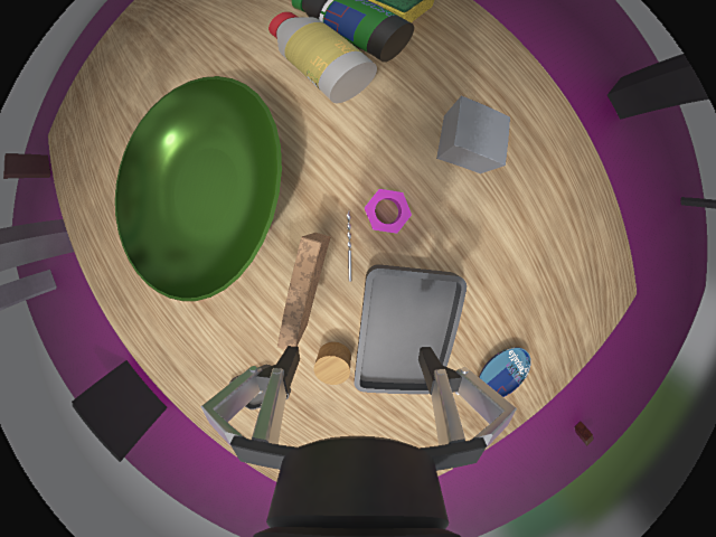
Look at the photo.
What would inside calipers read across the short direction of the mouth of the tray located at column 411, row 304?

approx. 7.7 cm

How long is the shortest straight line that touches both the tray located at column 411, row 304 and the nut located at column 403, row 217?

approx. 2.9 cm

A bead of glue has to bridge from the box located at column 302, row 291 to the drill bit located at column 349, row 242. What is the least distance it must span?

approx. 1.4 cm

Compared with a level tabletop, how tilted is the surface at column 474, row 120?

approx. 0 degrees

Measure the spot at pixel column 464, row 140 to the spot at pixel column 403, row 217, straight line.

approx. 7.6 cm

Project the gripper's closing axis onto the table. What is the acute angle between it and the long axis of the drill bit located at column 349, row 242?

approx. 89 degrees

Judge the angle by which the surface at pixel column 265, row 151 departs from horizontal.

approx. 45 degrees

